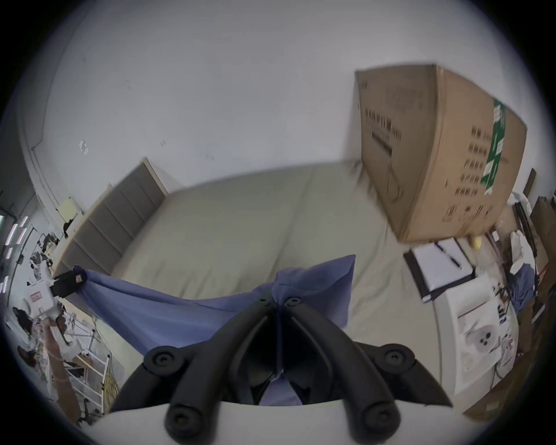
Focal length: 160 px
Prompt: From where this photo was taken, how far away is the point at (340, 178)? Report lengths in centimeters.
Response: Approximately 74.4 centimeters

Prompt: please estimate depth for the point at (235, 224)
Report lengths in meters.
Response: Approximately 0.675 meters

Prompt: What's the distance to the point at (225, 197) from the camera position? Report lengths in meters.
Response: Approximately 0.863 meters

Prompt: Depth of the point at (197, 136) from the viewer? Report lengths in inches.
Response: Approximately 33.9 inches

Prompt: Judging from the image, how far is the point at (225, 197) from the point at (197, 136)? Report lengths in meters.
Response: Approximately 0.453 meters

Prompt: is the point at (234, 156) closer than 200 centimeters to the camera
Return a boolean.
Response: True

